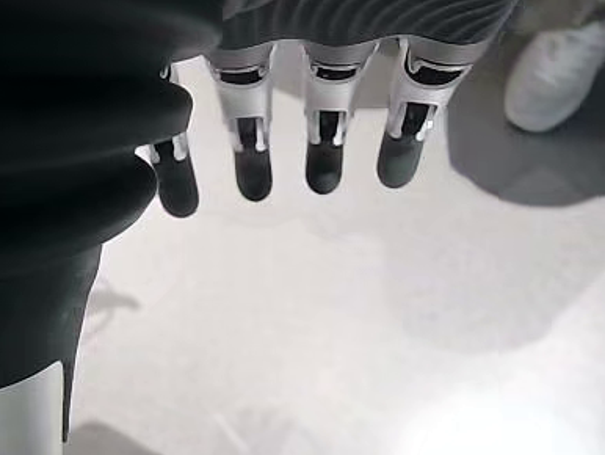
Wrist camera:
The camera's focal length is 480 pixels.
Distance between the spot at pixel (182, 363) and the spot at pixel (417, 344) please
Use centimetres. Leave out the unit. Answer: 27.5
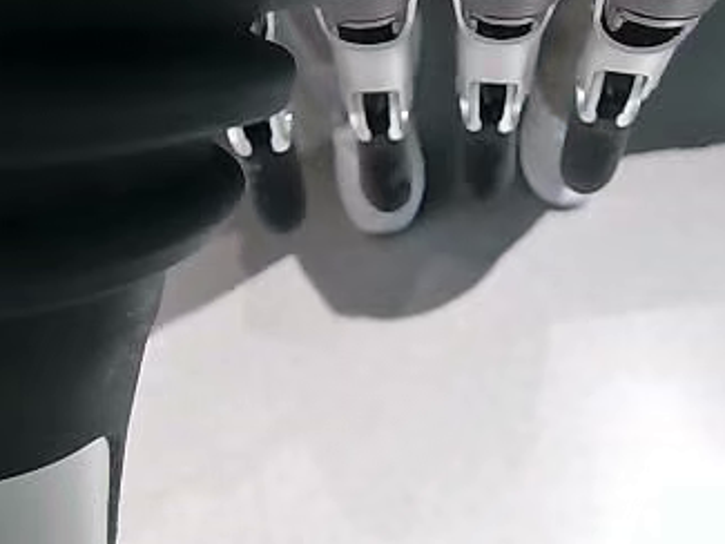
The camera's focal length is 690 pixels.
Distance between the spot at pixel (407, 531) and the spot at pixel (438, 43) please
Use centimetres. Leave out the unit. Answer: 56.8
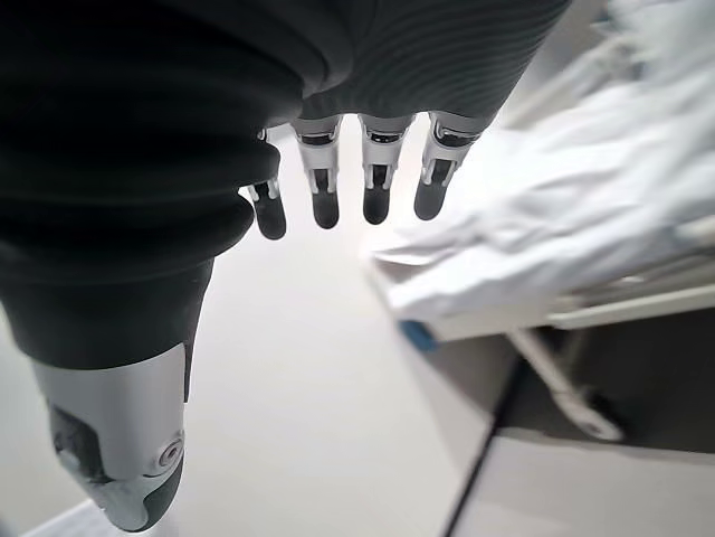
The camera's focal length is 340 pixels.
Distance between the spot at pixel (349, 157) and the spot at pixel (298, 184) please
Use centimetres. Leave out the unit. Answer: 21.7
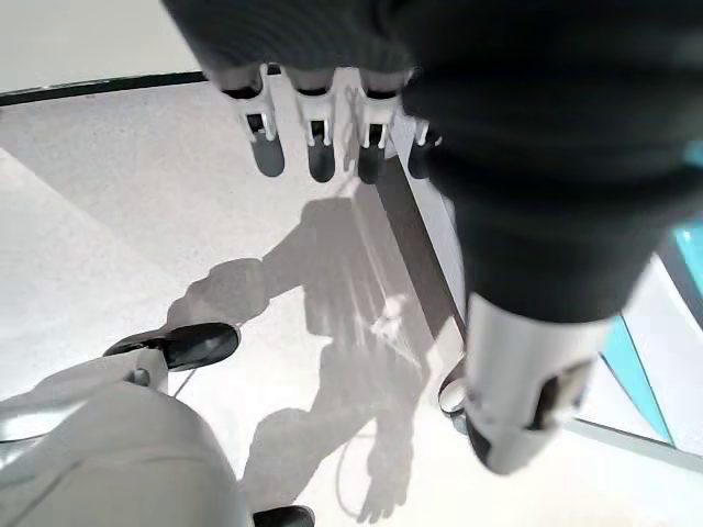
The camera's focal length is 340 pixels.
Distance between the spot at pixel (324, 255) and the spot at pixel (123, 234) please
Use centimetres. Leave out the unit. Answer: 31.1
